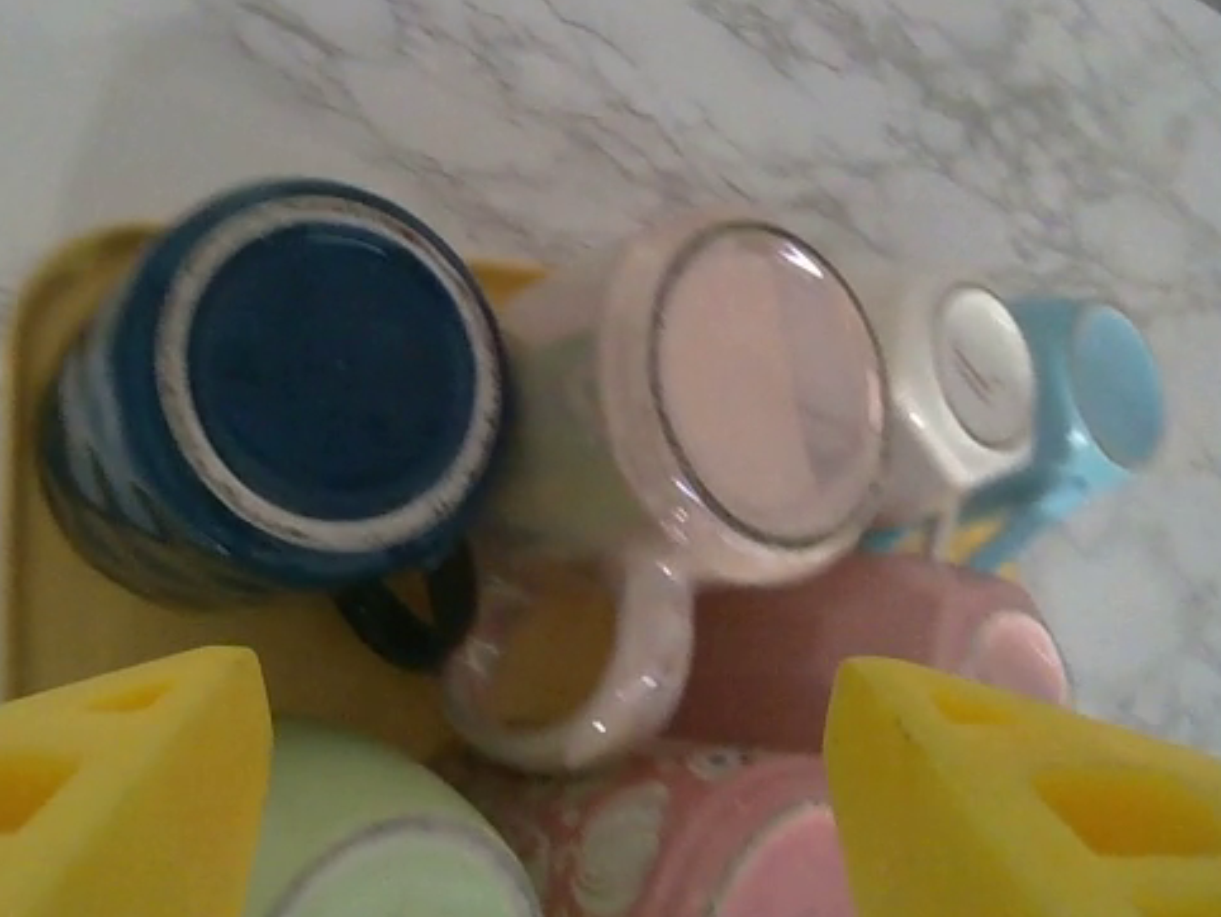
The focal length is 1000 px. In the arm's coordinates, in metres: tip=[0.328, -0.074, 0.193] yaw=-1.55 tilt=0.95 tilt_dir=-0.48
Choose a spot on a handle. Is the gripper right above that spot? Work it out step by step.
Handle: pixel (406, 614)
Where the gripper would land: (140, 685)
Error right in the picture ≈ 0.061 m
Error up in the picture ≈ 0.019 m
Picture right, in the arm's axes = (cos(yaw), sin(yaw)) = (cos(-1.55), sin(-1.55)) = (0.021, -1.000)
Picture up, in the arm's axes = (-sin(yaw), cos(yaw)) = (1.000, 0.021)
Move = error right × picture right + error up × picture up = 0.061 × (0.021, -1.000) + 0.019 × (1.000, 0.021) = (0.020, -0.061) m
Target = tip + move = (0.328, -0.074) + (0.020, -0.061) = (0.348, -0.135) m
Length of the move = √(0.020² + (-0.061)²) = 0.064 m
Lined up (within 0.02 m)? 0.064 ≥ 0.02, so no
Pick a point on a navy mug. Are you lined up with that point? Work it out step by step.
Navy mug: pixel (279, 388)
Where the gripper would land: (140, 685)
Error right in the picture ≈ 0.001 m
Error up in the picture ≈ 0.055 m
Picture right, in the arm's axes = (cos(yaw), sin(yaw)) = (cos(-1.55), sin(-1.55)) = (0.021, -1.000)
Picture up, in the arm's axes = (-sin(yaw), cos(yaw)) = (1.000, 0.021)
Move = error right × picture right + error up × picture up = 0.001 × (0.021, -1.000) + 0.055 × (1.000, 0.021) = (0.055, 0.000) m
Target = tip + move = (0.328, -0.074) + (0.055, 0.000) = (0.383, -0.074) m
Length of the move = √(0.055² + 0.000²) = 0.055 m
Lined up (within 0.02 m)? 0.055 ≥ 0.02, so no
